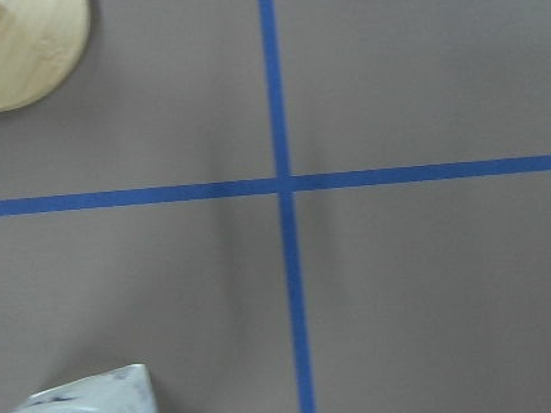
sensor-to-point at (487, 120) distance (centimetres): 39.3
the point at (111, 409) depth (centimetres): 29.7
dist the point at (317, 346) to the point at (487, 120) (centimetres): 18.5
dist the point at (4, 148) to the point at (231, 239) (centimetres): 15.8
the point at (317, 346) distance to camera (centimetres): 38.2
sensor-to-point at (231, 239) distance (centimetres): 38.5
the point at (98, 202) observed depth (centimetres): 38.6
3D distance between the point at (111, 409) and the point at (98, 202) (centimetres): 13.9
